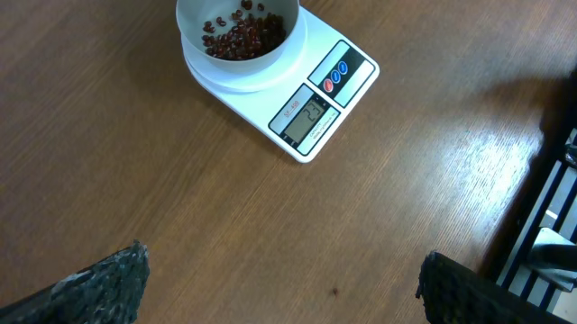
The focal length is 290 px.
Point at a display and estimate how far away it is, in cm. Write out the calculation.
Pixel: (311, 112)
Endpoints: (291, 137), (318, 104)
Apparent span = √((318 - 291)² + (137 - 104)²) = 43 px
Actual span ≈ 5.1 cm
Distance from the camera = focal length × actual span / apparent span = 290 × 5.1 / 43 = 34.4 cm
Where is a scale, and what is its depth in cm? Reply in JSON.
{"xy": [295, 98], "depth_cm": 33.3}
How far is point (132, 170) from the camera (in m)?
0.334
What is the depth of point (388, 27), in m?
0.380
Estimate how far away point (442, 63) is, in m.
0.370
